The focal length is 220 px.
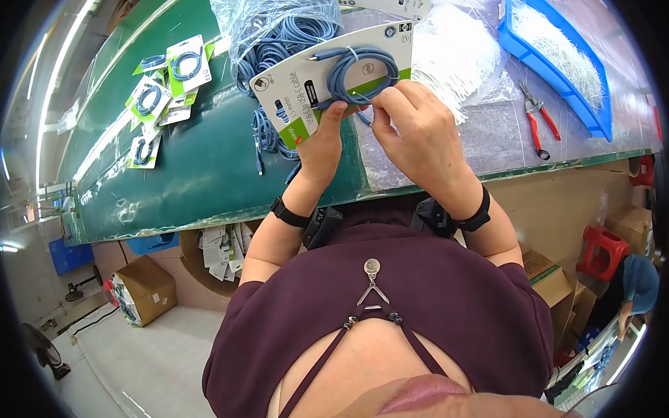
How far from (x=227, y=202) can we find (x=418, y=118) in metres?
0.415

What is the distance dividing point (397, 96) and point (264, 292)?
0.242 meters

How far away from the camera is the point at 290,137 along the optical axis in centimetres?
22.1

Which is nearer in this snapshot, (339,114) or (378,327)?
(378,327)

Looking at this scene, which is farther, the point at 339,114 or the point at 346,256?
the point at 346,256

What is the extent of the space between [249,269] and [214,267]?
0.777 meters

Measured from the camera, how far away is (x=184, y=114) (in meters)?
0.388

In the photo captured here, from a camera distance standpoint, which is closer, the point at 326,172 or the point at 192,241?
the point at 326,172

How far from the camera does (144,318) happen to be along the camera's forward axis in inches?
41.99

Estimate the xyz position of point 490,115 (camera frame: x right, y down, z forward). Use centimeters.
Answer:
(29.6, -17.5, 31.0)

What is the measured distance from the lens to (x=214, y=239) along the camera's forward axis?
0.915 metres

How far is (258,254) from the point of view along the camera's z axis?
1.137ft

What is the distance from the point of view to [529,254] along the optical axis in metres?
0.926

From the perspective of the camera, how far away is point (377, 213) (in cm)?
40.0

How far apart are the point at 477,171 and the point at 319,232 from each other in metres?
0.303

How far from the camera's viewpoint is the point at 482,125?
1.043 ft

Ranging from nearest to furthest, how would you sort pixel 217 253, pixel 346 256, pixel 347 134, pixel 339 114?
pixel 339 114, pixel 346 256, pixel 347 134, pixel 217 253

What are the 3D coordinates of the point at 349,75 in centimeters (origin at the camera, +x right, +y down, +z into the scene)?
(1.6, -13.9, 19.8)

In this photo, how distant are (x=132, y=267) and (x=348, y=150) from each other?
2060 millimetres

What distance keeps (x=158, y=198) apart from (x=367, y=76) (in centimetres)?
61.2

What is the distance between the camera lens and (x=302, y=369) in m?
0.155

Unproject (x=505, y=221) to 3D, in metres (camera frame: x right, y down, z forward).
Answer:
(0.241, 0.019, 0.240)

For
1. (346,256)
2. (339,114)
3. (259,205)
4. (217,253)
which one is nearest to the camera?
(339,114)
